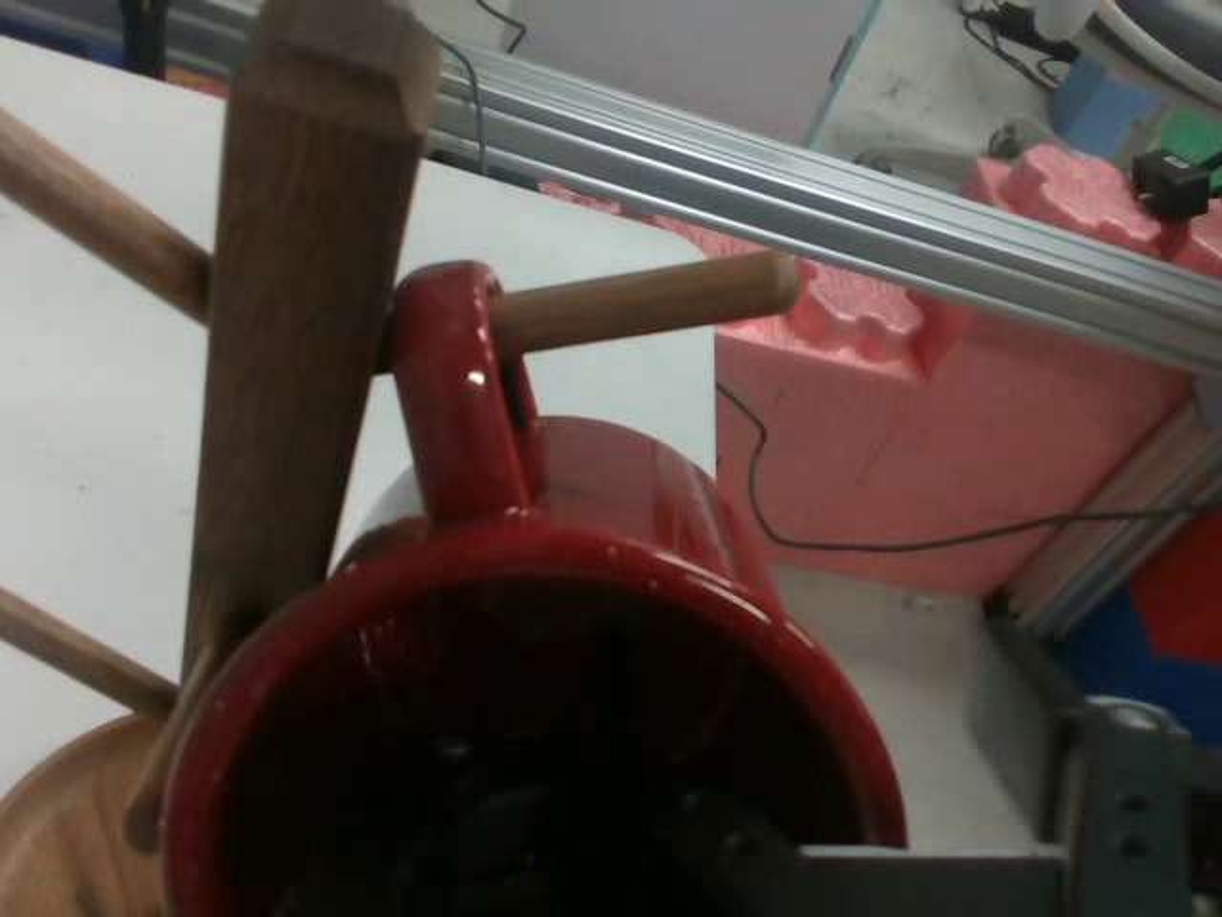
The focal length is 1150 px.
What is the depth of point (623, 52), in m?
1.04
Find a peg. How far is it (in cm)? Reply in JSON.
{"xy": [652, 302], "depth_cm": 15.7}
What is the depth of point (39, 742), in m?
0.39
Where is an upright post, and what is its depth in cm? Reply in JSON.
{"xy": [298, 306], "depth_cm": 14.8}
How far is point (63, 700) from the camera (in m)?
0.40
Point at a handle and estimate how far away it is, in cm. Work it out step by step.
Position in the image: (459, 384)
Edges: (435, 266), (478, 517)
Size in the image = sqrt((478 - 435)**2 + (517 - 266)**2) = 255 px
True size ~ 3.7 cm
Depth = focal length * true size / size in the image = 1150 * 3.7 / 255 = 16.7 cm
